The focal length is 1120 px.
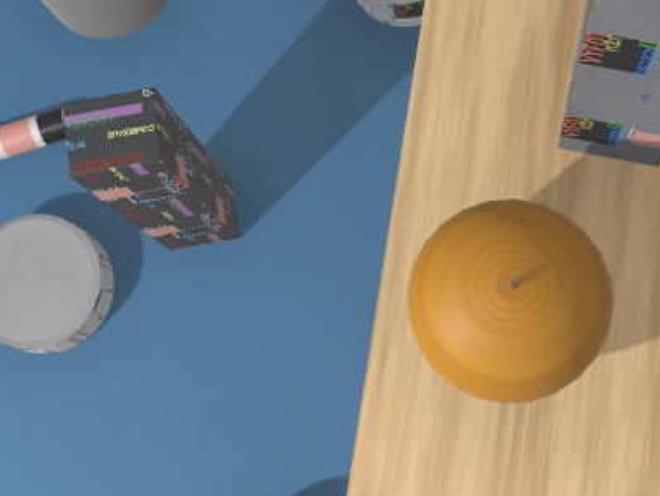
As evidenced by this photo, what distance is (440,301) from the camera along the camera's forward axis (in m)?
0.340

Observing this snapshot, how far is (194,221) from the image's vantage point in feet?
2.194

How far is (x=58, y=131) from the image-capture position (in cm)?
73.8

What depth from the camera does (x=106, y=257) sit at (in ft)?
2.382

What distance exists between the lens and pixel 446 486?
0.382 meters

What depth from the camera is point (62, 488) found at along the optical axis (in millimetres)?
710

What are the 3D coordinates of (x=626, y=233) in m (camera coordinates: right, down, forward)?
(0.104, -0.005, 0.391)

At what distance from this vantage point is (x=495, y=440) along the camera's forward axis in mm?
383

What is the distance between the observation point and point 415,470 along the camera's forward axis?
384mm

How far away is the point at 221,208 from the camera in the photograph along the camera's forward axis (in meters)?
0.679
